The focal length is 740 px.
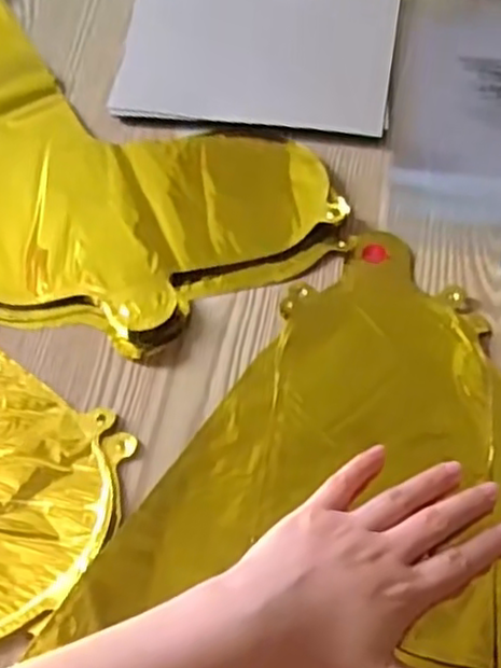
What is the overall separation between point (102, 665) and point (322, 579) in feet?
0.35

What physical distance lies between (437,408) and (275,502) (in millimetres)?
110

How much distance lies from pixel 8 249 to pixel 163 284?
4.28 inches

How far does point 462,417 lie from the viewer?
0.42 m

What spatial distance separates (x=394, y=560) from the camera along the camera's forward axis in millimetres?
344

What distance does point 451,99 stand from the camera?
57.5 cm

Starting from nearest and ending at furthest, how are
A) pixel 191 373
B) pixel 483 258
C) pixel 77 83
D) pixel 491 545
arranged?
pixel 491 545 < pixel 191 373 < pixel 483 258 < pixel 77 83

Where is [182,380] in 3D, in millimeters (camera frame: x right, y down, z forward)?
(-40, 29, 438)

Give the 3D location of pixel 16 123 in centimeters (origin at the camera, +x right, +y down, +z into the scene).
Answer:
(-16.8, -14.6, 56.9)

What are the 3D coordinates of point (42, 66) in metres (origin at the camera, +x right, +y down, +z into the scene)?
(-0.158, -0.197, 0.610)

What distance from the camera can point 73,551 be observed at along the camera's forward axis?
370 mm

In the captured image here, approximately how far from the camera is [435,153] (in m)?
0.55

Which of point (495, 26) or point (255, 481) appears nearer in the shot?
point (255, 481)

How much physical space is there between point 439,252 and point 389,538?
211 millimetres

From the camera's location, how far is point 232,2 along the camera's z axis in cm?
64.8

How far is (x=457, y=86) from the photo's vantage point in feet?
1.91

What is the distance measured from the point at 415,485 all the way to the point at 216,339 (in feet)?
0.50

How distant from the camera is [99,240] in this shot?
1.622ft

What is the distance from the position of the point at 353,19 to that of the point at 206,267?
26.2cm

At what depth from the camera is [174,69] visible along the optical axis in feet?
1.96

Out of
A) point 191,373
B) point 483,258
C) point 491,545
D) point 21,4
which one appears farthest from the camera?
point 21,4

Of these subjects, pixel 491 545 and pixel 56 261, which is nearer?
pixel 491 545

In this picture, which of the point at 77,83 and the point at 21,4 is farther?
the point at 21,4
